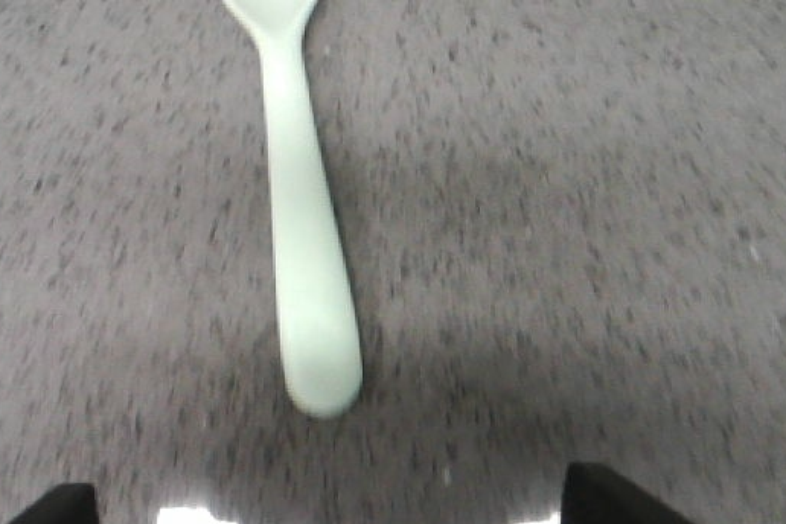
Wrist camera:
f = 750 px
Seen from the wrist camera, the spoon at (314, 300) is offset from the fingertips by 2 mm left.
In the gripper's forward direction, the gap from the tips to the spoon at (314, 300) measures 98 mm.
